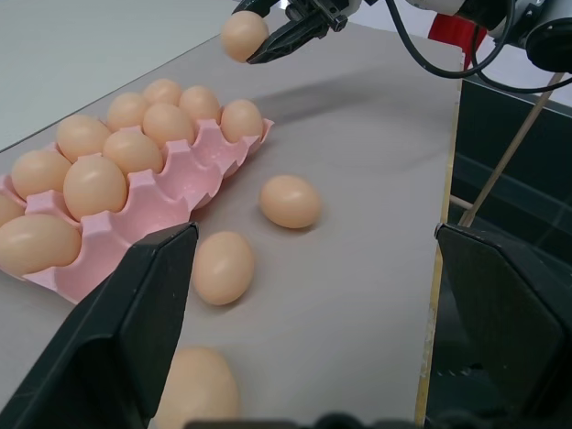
Estimate the camera's range to point 121,137. Report lengths in centimeters. Number only.

25.6

Compare the depth of point 553,302 and point 63,301; which is closer to the camera?

point 553,302

Would you say point 315,325 lies more than 49 centimeters from where the camera is? True or false?

False

Say which is nearer to the lens: point 342,91 or point 330,341.

point 330,341

How far back from the lens is point 179,74? Report lengths in centimeters. Number only.

44.2

